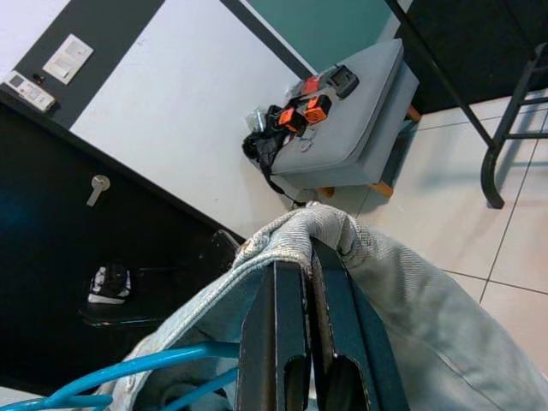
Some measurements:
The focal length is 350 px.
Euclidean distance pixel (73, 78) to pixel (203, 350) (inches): 50.8
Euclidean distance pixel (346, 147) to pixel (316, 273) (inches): 38.1
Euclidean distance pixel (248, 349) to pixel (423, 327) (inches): 3.3
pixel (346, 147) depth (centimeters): 101.8
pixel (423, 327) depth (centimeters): 12.6
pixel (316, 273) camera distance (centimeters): 8.9
